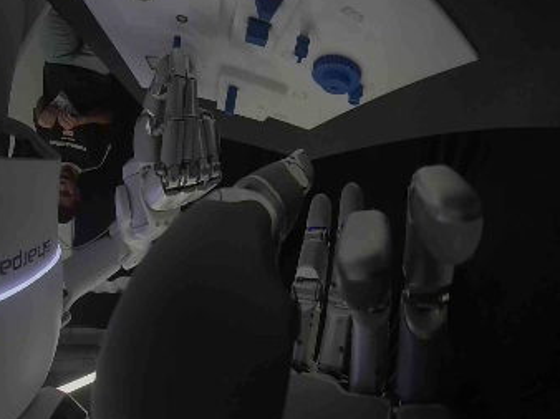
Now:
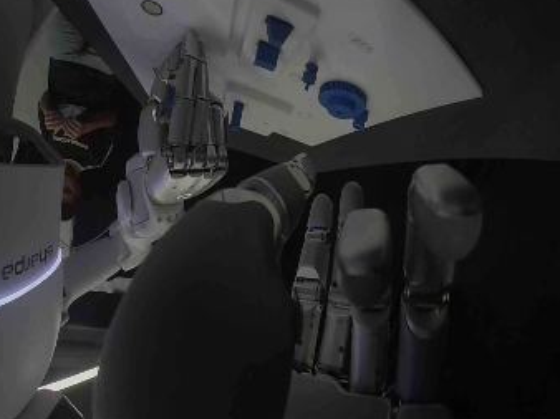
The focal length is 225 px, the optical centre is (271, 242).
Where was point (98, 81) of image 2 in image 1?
[92, 82]
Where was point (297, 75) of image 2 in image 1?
[289, 51]
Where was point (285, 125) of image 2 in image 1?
[280, 107]
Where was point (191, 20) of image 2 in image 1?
[180, 2]
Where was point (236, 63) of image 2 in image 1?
[227, 45]
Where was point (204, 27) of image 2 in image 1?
[194, 7]
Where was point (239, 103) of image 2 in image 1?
[233, 87]
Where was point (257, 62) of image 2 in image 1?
[248, 38]
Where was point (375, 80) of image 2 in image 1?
[368, 51]
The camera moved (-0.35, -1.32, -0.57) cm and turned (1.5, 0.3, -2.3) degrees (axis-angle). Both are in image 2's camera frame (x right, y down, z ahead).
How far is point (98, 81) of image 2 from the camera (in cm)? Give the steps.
In image 1: (92, 82)
Lens distortion: too large to triangulate
Depth by eye ≈ 95.2 cm
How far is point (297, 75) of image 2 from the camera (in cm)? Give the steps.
In image 1: (289, 51)
Lens distortion: too large to triangulate
Depth by eye ≈ 24.4 cm
